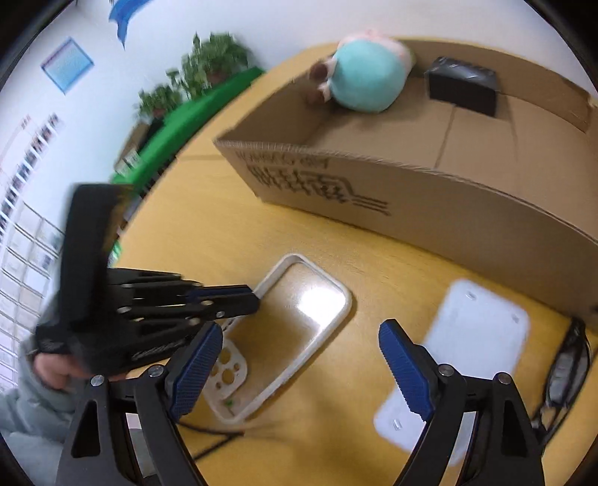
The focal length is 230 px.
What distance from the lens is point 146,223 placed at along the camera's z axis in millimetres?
410

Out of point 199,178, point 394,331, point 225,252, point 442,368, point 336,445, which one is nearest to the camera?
point 442,368

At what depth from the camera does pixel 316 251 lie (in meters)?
0.197

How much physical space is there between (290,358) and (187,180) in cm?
39.6

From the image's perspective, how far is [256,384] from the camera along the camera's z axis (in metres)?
0.164

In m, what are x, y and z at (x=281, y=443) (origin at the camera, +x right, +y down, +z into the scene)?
(-0.013, 0.139, 0.132)

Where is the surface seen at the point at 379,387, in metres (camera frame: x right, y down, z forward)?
(0.053, 0.084, 0.128)

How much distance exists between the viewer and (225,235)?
26.1 cm

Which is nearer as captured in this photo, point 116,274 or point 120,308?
point 120,308

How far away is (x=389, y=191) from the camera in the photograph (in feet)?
0.375

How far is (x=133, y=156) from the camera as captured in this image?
0.843 m

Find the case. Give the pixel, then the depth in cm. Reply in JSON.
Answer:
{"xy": [318, 303], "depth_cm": 17.5}

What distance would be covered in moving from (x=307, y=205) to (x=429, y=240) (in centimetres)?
10.7

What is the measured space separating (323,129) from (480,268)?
9.75 inches

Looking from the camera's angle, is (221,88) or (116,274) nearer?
(116,274)

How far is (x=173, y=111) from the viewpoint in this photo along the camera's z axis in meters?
1.341

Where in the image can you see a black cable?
(219, 445)

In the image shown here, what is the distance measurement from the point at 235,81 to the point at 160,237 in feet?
3.392

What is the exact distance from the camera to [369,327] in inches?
5.89
